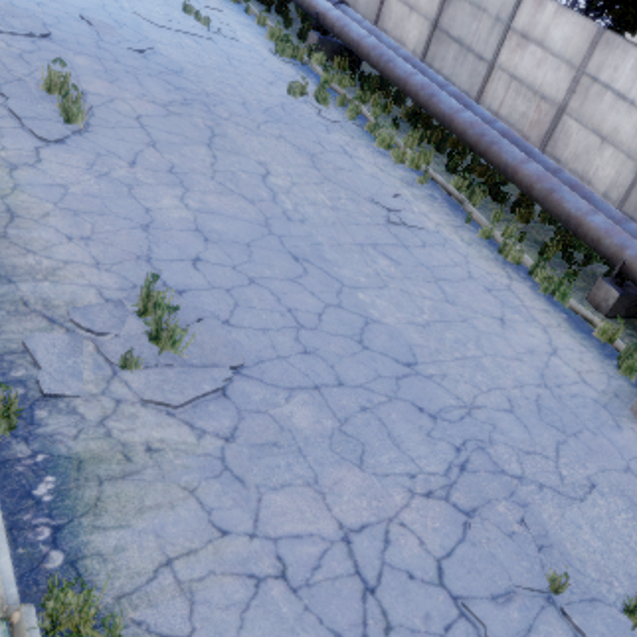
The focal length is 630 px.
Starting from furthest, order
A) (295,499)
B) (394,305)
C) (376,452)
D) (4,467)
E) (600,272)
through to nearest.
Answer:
(600,272) → (394,305) → (376,452) → (295,499) → (4,467)

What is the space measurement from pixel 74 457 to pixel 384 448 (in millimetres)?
2748

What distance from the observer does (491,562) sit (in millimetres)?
5221

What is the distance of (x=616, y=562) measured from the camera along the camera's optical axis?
564 cm

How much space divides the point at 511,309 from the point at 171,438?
6.32 meters

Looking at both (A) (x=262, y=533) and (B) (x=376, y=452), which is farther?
(B) (x=376, y=452)

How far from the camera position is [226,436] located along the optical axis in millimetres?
5728

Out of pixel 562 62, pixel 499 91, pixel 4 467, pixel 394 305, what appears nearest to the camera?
pixel 4 467

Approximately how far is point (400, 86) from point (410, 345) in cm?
1018

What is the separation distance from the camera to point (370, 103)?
58.1 ft

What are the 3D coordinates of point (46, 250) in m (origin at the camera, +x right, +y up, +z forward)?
(-2.75, 0.62, 7.37)

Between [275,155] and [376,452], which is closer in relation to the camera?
[376,452]

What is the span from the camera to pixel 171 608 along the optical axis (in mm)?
4171

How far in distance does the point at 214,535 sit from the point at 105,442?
3.96 feet

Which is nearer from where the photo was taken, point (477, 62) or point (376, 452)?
point (376, 452)

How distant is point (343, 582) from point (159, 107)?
9.54 metres

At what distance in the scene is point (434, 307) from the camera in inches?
361

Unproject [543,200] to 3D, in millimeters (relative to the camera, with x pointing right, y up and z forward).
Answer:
(4407, 2248, 12413)

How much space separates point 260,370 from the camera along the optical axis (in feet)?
21.9

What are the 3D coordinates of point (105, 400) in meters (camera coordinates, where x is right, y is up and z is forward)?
(-1.77, -0.74, 5.70)

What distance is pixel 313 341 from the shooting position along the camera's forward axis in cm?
745

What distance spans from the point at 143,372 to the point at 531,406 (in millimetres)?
4587

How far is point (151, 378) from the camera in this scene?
6.11 metres
